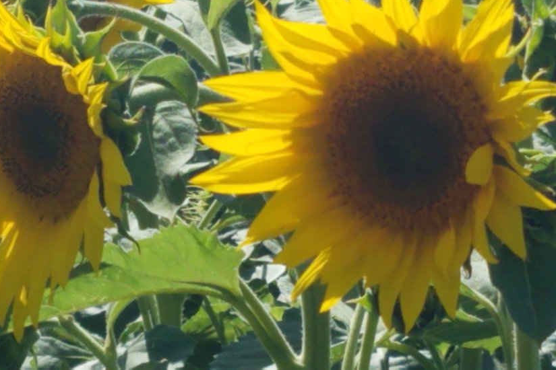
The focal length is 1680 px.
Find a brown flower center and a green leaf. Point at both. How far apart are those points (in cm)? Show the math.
Brown flower center: at (404, 137), depth ≈ 106.6 cm
Green leaf: at (131, 278), depth ≈ 109.4 cm
Difference in the image plane ≈ 19.7 cm
Depth difference = 109.4 - 106.6 = 2.8 cm
Straight-line distance = √(difference in the image plane² + depth difference²) = √(19.7² + 2.8²) = 19.9 cm
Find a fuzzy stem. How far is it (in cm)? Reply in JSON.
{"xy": [149, 25], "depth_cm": 109.7}
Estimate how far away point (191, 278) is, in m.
1.085
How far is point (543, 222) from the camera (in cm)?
97.9
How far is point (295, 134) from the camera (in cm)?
106.1
